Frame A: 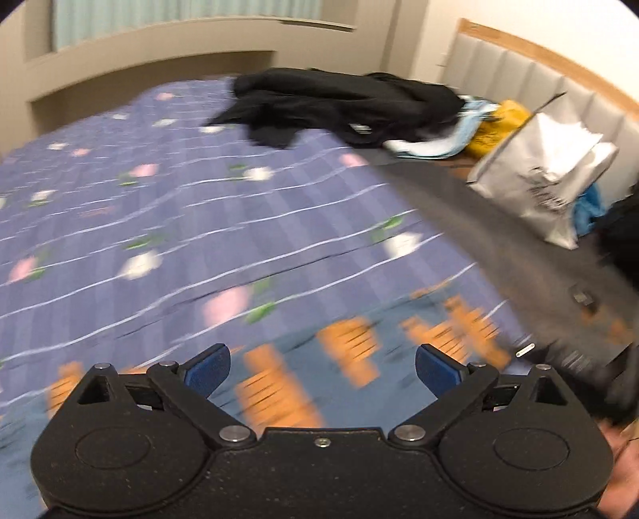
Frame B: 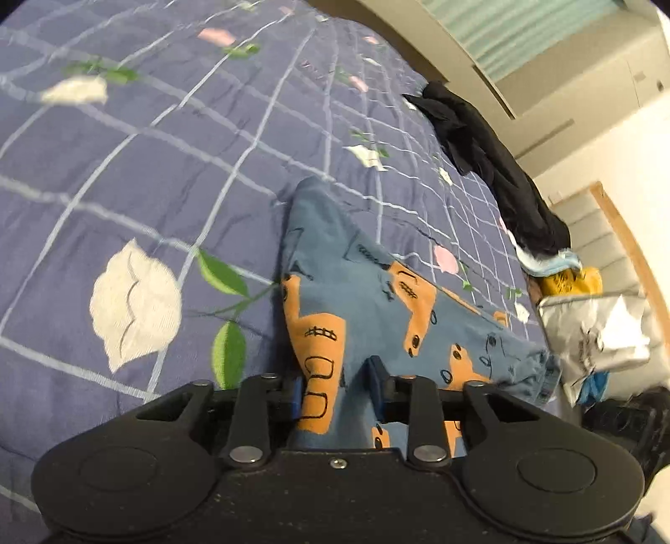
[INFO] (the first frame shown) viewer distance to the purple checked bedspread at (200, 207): 40 centimetres
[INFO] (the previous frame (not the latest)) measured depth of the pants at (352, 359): 27 centimetres
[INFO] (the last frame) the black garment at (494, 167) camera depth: 79 centimetres
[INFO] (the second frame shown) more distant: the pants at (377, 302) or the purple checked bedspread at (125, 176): the pants
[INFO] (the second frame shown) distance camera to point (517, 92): 151 centimetres
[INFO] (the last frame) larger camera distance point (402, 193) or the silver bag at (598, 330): the silver bag at (598, 330)
